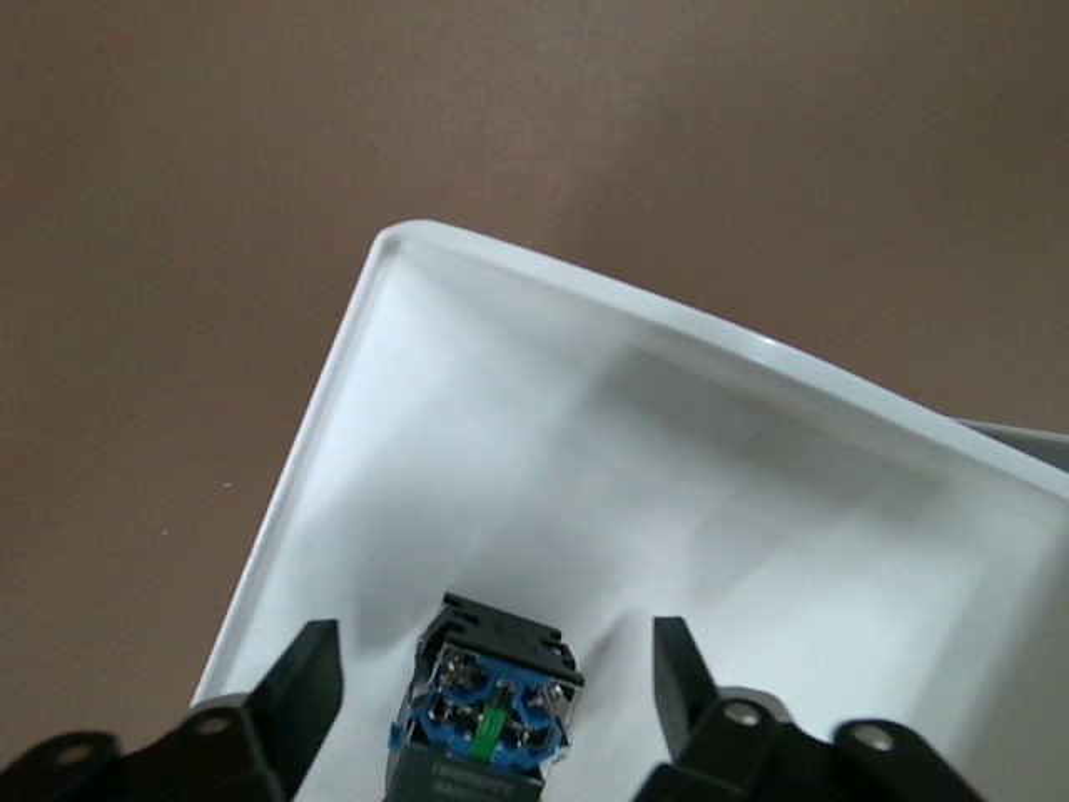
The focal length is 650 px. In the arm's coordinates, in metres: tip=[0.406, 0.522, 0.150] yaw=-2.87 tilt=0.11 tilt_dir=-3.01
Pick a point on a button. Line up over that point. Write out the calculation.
Button: at (485, 710)
Spot straight below the gripper: (496, 638)
Gap right in the picture ≈ -0.003 m
Gap up in the picture ≈ -0.004 m
Picture right, in the arm's axes = (cos(yaw), sin(yaw)) = (cos(-2.87), sin(-2.87)) = (-0.963, -0.268)
Picture up, in the arm's axes = (-sin(yaw), cos(yaw)) = (0.268, -0.963)
Move = gap right · picture right + gap up · picture up = -0.003 · (-0.963, -0.268) + (-0.004) · (0.268, -0.963) = (0.002, 0.005) m
New position = tip + move = (0.406, 0.522) + (0.002, 0.005) = (0.408, 0.527) m
Distance to move = √(0.002² + 0.005²) = 0.005 m
Lined up before the move (within 0.02 m)? 0.005 < 0.02, so yes
